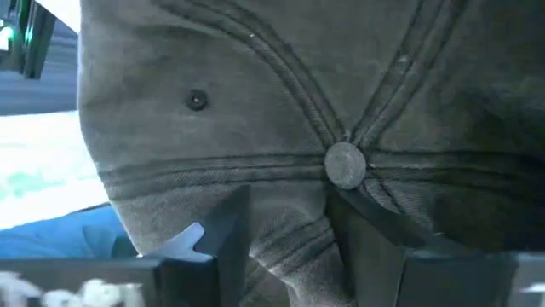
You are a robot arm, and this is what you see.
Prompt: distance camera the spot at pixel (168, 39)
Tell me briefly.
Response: Depth: 10.6 cm.

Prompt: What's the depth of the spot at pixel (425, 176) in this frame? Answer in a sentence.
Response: I'd estimate 9.5 cm.

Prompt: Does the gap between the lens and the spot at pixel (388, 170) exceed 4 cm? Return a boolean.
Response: True

